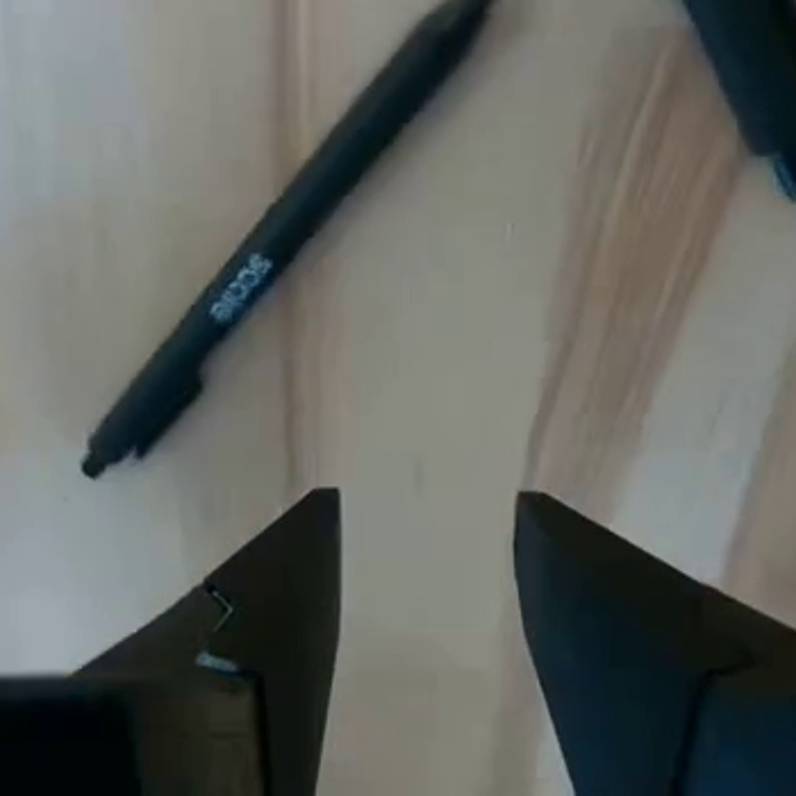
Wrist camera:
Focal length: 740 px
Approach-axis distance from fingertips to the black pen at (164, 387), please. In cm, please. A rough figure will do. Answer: About 8 cm.
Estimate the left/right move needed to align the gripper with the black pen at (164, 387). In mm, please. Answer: Left: 60 mm.
